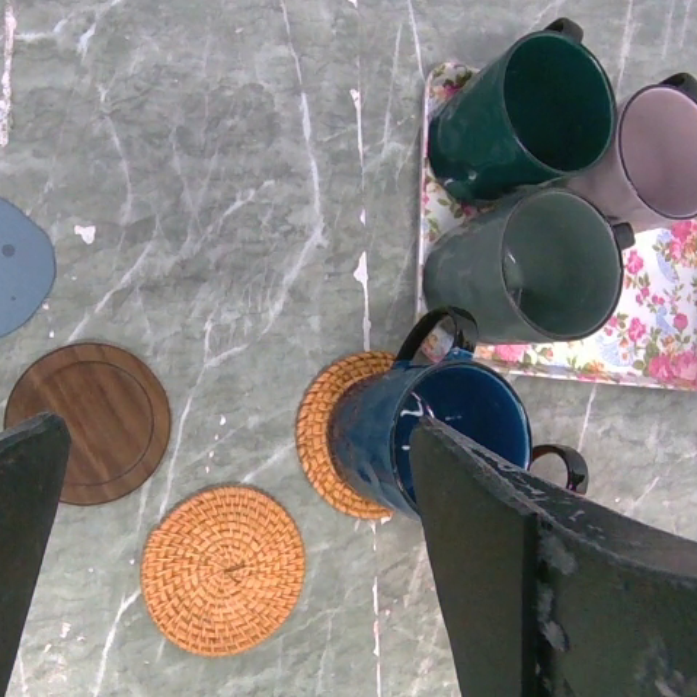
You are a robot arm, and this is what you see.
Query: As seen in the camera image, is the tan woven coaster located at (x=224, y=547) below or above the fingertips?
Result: below
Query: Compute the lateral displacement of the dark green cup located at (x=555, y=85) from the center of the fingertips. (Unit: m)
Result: 0.193 to the right
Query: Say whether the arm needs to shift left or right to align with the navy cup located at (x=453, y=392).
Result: right
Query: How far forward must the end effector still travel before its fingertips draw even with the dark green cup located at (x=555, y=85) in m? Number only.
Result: 0.308
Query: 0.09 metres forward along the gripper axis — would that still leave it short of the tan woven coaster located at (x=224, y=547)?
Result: nope
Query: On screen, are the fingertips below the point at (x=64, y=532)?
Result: nope
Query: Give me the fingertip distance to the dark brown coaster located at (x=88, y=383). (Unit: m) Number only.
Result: 0.221
